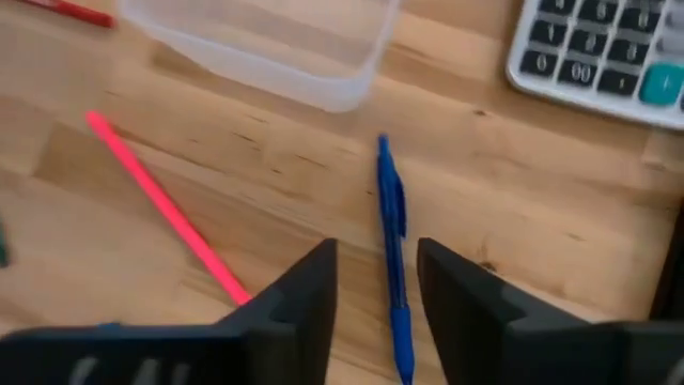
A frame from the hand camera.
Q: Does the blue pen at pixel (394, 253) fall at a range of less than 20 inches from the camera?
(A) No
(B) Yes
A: (B) Yes
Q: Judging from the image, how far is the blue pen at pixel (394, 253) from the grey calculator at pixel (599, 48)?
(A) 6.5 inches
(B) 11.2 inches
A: (A) 6.5 inches
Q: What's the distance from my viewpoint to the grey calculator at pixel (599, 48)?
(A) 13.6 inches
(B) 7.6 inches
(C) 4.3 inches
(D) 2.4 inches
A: (B) 7.6 inches
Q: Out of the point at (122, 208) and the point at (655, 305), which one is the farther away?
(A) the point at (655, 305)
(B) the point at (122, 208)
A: (B) the point at (122, 208)
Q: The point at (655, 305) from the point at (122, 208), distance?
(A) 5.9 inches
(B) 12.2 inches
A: (B) 12.2 inches
